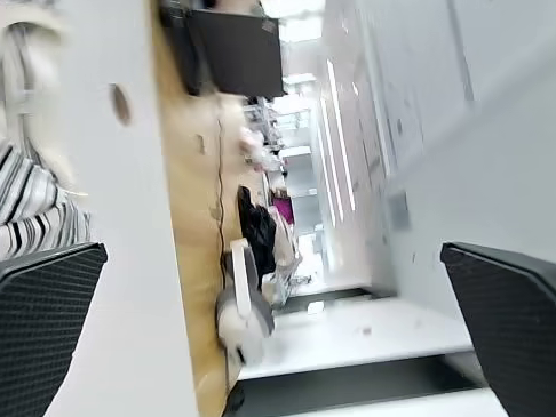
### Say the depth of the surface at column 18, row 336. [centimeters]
About 6.8 cm

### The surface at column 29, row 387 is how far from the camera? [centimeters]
About 7.0 cm

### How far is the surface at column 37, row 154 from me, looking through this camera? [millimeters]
About 243 mm

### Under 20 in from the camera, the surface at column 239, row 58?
No

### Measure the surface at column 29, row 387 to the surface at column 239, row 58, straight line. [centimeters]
About 106.4 cm

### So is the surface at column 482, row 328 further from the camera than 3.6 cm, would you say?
Yes

